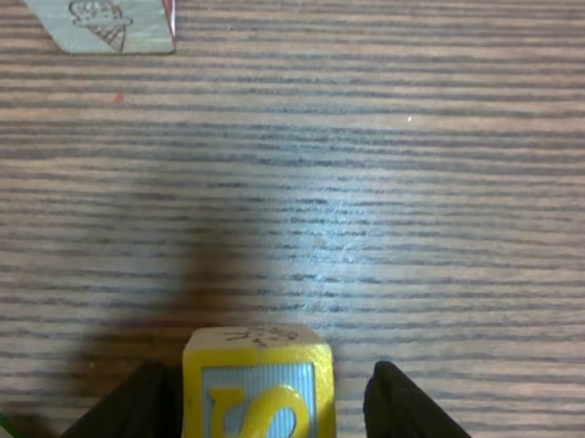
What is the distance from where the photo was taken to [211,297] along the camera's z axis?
0.122 m

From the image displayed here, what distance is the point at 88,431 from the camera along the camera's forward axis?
6.2cm

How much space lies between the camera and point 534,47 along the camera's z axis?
5.63 inches

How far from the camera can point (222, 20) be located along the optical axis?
5.19 inches

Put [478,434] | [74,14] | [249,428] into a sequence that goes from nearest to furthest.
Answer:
[249,428]
[74,14]
[478,434]

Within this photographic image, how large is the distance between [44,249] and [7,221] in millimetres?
13

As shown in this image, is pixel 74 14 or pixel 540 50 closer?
pixel 74 14

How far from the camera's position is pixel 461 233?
0.438 feet

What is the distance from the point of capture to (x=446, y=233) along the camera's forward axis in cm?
13.3

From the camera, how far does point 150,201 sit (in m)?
0.123

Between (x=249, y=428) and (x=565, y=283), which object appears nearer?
(x=249, y=428)

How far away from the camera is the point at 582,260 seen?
5.39 inches

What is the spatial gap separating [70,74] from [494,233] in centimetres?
12.7

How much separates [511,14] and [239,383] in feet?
0.437

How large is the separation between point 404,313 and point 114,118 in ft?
0.316

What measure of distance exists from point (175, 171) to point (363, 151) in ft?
0.173

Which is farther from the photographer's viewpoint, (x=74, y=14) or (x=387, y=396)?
(x=74, y=14)

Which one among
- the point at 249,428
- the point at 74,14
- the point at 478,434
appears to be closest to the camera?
the point at 249,428

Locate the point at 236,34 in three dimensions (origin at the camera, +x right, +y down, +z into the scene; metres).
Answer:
(-0.016, -0.053, 0.132)

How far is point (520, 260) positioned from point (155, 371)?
0.104m

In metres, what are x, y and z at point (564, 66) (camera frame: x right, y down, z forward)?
(0.081, -0.046, 0.144)

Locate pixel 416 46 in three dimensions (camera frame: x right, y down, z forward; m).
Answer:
(0.036, -0.051, 0.138)

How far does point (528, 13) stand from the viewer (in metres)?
0.144
